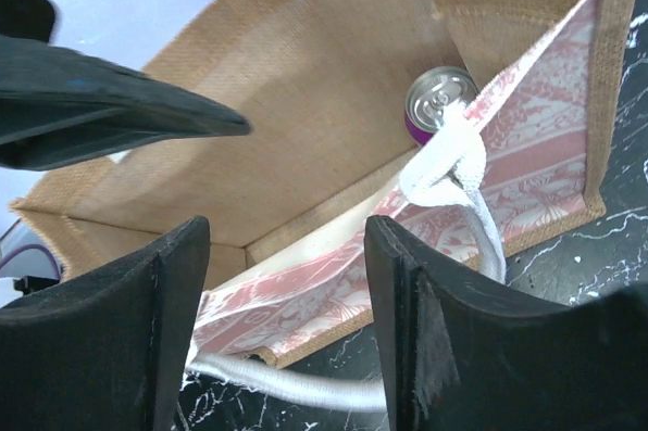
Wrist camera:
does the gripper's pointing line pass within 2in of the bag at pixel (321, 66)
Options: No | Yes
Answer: No
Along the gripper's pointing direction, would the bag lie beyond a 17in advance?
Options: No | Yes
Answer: No
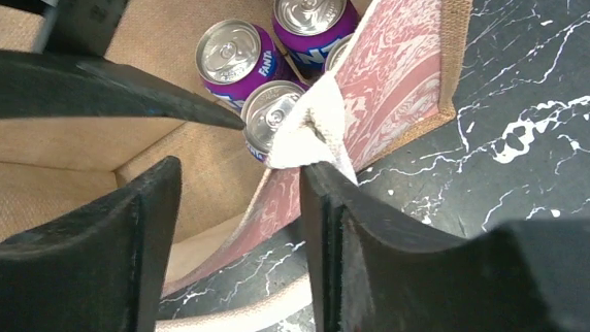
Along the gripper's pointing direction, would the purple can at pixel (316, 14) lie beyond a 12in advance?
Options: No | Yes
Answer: No
